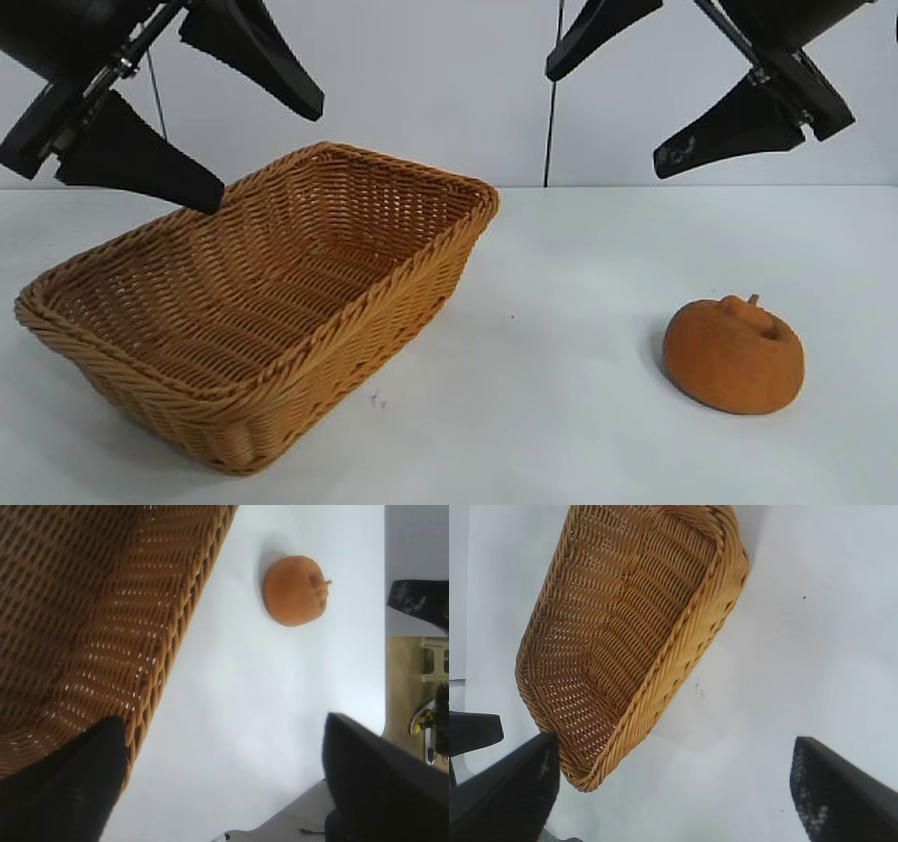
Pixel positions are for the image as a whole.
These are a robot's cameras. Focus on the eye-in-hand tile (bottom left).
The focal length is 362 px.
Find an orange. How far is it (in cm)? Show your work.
Pixel: (296, 590)
Endpoints: (274, 563), (316, 618)
Apparent size = sqrt((316 - 274)^2 + (618 - 563)^2) = 69 px
Physical size: about 8.3 cm
Depth = focal length * physical size / apparent size = 362 * 8.3 / 69 = 43.5 cm
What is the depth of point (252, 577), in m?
0.41
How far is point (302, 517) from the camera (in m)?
0.47
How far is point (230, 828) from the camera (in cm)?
41.7
